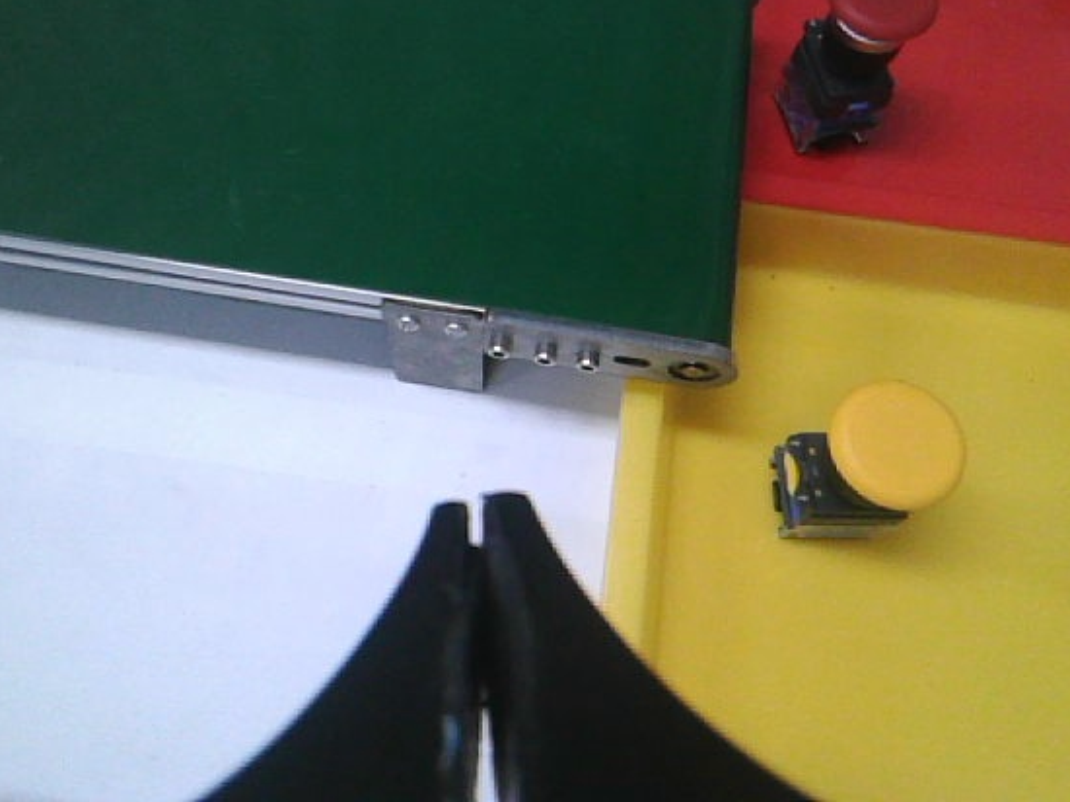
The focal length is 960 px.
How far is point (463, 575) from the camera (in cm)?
9.3
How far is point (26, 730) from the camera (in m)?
0.317
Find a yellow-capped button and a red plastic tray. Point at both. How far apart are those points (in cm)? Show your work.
Yellow-capped button: at (895, 440), depth ≈ 27.5 cm
Red plastic tray: at (987, 145), depth ≈ 40.6 cm
Offset in the image plane ≈ 14.3 cm
Depth offset = 40.6 - 27.5 = 13.1 cm
Distance = sqrt(offset in the image plane^2 + depth offset^2) = sqrt(14.3^2 + 13.1^2) = 19.4 cm
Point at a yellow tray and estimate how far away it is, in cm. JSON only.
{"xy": [913, 664], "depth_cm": 32.3}
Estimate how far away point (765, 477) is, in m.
0.350
